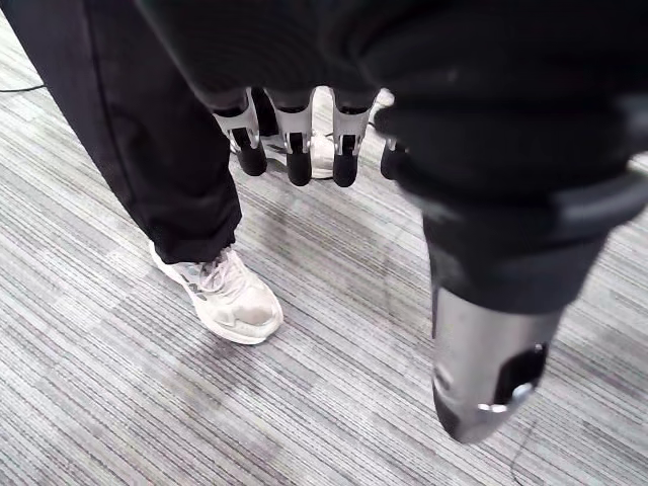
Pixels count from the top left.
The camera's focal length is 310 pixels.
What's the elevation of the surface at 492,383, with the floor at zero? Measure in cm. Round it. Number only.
44
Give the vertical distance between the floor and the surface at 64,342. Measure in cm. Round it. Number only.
0
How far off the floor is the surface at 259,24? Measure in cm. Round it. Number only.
49
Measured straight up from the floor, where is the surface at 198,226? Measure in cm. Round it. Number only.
21
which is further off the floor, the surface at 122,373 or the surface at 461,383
surface at 461,383
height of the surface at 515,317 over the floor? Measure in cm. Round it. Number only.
46
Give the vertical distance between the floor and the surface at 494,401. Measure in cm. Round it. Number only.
43
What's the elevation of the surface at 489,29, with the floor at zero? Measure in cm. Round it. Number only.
51
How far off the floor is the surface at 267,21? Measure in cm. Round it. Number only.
49
